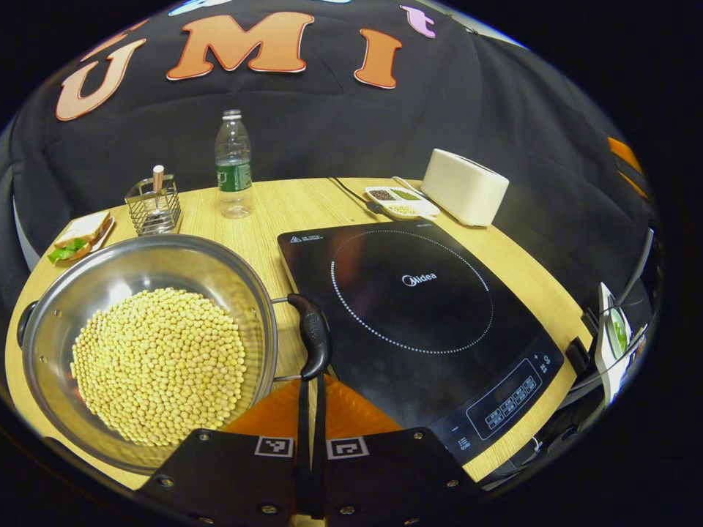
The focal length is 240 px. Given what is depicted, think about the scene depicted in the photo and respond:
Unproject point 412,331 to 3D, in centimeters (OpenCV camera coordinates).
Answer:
(5.7, 6.8, 19.8)

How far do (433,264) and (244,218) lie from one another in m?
0.333

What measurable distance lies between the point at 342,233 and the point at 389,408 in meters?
0.232

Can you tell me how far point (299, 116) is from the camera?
51.7 cm

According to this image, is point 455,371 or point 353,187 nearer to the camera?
point 455,371

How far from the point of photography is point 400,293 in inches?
9.20

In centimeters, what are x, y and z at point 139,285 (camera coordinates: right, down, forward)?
(-25.1, 3.0, 19.4)

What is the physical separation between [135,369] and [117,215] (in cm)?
46.5

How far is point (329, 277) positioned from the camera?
0.233 m

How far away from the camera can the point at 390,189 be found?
1.858 ft

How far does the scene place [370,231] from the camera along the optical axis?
0.318m

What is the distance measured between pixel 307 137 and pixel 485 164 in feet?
2.129

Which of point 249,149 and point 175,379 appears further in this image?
point 249,149

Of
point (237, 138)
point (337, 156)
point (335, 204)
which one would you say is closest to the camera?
point (237, 138)

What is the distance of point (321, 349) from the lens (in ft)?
0.465

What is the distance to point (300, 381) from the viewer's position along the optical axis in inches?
4.90

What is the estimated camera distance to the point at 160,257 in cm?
20.4

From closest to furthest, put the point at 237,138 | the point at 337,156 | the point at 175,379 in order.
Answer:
the point at 175,379 → the point at 237,138 → the point at 337,156

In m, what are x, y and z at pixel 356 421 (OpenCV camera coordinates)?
(0.007, 0.083, 0.085)

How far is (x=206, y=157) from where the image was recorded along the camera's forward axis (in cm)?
48.3

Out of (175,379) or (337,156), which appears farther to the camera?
(337,156)

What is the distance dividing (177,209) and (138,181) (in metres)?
0.326

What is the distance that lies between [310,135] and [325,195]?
248 millimetres
